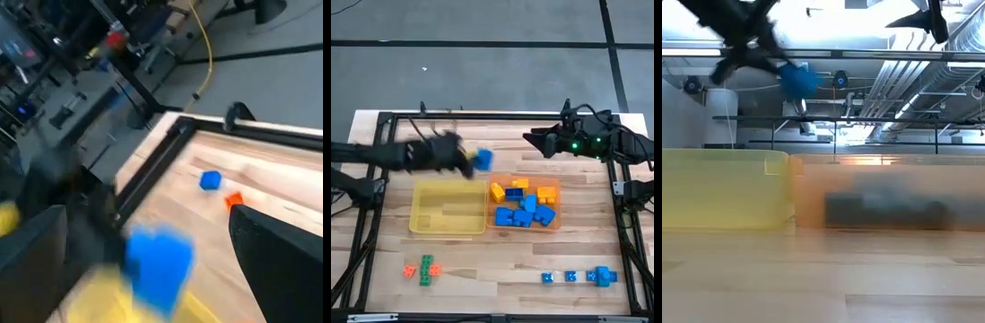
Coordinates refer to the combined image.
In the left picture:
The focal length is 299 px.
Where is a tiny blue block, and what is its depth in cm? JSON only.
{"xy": [211, 180], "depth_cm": 58.2}
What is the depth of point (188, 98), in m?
2.62
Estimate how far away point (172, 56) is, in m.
3.42
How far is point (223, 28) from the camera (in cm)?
305.0
